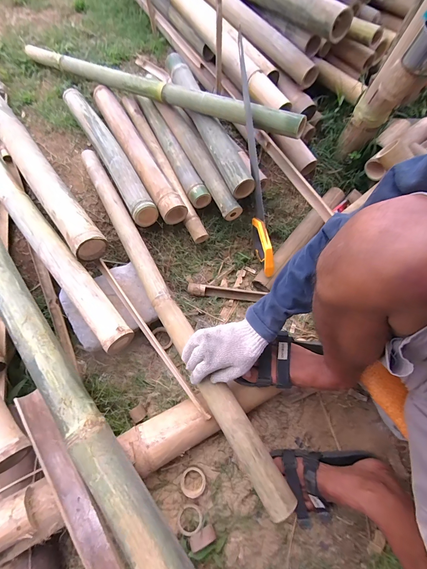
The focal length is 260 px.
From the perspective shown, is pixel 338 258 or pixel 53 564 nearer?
pixel 338 258

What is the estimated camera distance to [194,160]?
76.7 cm

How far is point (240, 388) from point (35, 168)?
76.6cm

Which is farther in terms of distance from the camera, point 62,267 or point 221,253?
point 221,253

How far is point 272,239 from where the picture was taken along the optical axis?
84.7cm

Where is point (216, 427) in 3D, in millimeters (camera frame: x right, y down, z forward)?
(6, 293, 521)

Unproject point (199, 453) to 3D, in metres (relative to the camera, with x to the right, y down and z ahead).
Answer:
(-0.033, 0.381, 0.577)

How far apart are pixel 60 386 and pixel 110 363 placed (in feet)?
0.747

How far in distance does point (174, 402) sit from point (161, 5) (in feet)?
4.989

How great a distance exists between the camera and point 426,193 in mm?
211

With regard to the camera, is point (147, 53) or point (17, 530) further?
point (147, 53)

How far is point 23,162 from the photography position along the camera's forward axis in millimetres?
696

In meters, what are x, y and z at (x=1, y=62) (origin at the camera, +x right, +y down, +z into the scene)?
(-0.872, -0.915, 1.050)

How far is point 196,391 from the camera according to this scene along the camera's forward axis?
0.539 m

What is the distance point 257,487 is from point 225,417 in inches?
4.72

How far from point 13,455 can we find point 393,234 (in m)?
0.591

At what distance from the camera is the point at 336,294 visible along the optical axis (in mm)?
247

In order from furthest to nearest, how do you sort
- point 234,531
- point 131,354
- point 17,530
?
point 131,354 → point 234,531 → point 17,530

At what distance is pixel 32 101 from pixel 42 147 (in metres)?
0.257

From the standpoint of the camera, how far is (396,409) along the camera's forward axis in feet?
1.669

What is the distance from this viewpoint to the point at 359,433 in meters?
0.621

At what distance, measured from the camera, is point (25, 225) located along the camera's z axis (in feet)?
2.068

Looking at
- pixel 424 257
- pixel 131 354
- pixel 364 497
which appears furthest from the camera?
pixel 131 354
